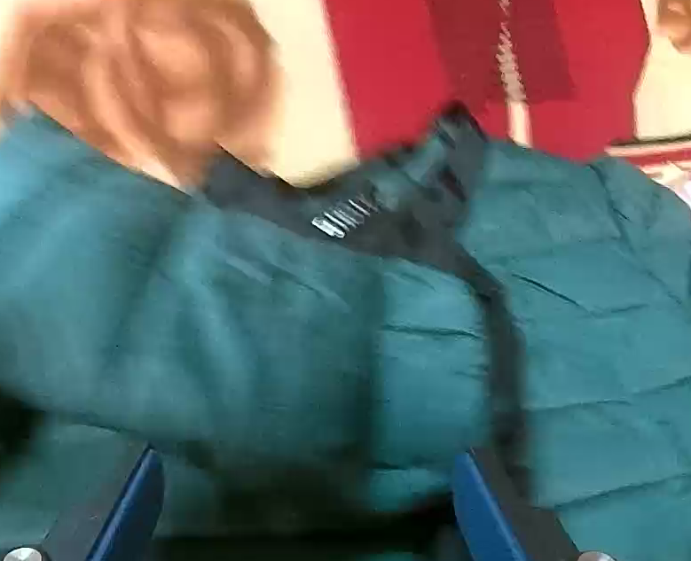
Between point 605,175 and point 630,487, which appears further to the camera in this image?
point 605,175

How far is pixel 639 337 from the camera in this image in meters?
0.258

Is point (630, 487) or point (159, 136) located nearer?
point (630, 487)

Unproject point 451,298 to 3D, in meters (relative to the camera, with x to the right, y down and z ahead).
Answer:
(0.044, 0.007, 0.227)

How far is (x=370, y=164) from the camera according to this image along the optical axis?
1.139ft

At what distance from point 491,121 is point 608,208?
0.100 meters

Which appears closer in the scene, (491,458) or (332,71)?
(491,458)

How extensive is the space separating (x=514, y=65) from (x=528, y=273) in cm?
16.4

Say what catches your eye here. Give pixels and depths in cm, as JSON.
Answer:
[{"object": "dark green quilted puffer jacket", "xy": [624, 366], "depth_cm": 24.5}]

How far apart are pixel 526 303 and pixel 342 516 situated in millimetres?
156

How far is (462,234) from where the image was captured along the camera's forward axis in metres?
0.315

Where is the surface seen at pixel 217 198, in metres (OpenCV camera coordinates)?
(-0.076, -0.050, 0.320)

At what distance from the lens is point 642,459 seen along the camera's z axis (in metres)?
0.200

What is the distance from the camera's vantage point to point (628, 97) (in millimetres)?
374

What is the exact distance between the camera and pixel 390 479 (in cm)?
18.1

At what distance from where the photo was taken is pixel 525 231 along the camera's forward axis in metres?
0.314

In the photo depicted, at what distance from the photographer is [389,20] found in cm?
34.0

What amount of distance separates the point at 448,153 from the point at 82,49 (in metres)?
0.249
